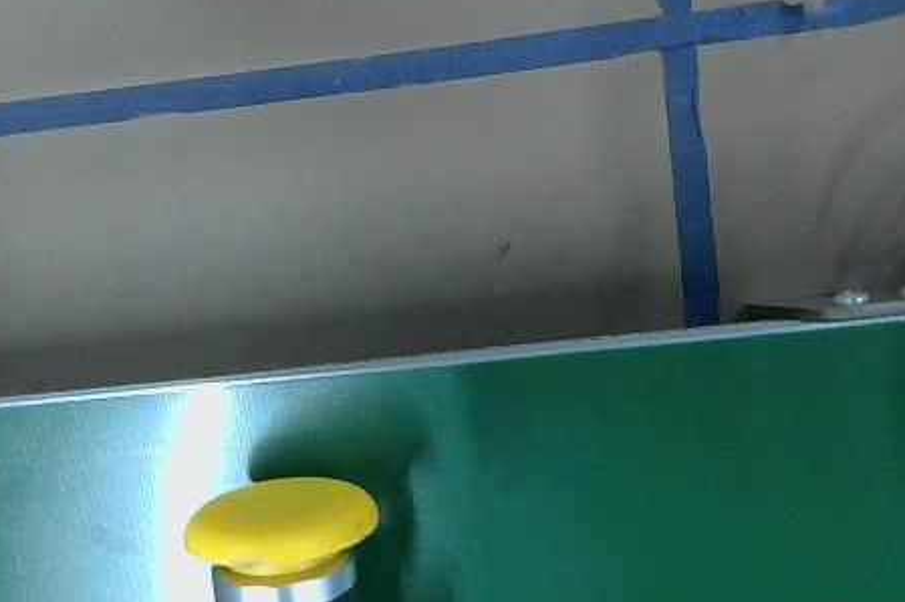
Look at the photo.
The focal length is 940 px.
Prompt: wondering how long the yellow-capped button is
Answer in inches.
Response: 1.6 inches.

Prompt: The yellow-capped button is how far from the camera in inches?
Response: 7.7 inches.

